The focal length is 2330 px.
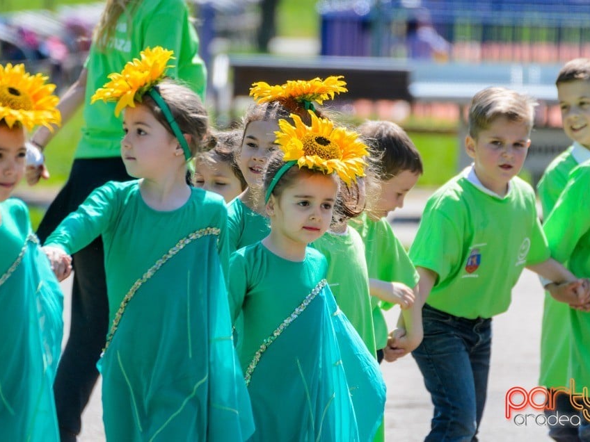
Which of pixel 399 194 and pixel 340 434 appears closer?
pixel 340 434

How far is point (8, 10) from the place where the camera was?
56663 millimetres

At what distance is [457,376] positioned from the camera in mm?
9448

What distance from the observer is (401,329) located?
30.3 ft

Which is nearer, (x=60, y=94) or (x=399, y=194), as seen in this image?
(x=399, y=194)

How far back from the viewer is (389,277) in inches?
363

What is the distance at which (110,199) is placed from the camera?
24.6 feet

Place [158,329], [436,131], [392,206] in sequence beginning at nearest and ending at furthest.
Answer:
[158,329] → [392,206] → [436,131]

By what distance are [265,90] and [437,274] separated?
1.24m

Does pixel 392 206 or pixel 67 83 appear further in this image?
pixel 67 83

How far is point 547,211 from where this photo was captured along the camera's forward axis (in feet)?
35.6

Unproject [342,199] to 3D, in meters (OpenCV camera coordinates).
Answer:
(0.17, -0.08, 8.43)

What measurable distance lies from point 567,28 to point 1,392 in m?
28.1

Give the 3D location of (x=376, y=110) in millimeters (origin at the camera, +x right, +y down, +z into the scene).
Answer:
(1256, -1708, 36036)

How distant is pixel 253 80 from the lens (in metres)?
25.6

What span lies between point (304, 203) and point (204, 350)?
638 millimetres

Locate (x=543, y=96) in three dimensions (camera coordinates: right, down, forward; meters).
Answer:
(2.48, -1.24, 23.20)

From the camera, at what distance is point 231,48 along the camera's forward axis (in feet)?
186

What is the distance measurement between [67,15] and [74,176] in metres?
40.1

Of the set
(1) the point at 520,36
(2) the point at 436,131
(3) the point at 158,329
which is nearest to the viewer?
(3) the point at 158,329

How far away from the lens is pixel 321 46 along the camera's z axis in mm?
38252

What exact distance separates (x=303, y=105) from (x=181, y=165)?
102cm

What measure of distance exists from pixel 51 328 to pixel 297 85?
1.67 metres
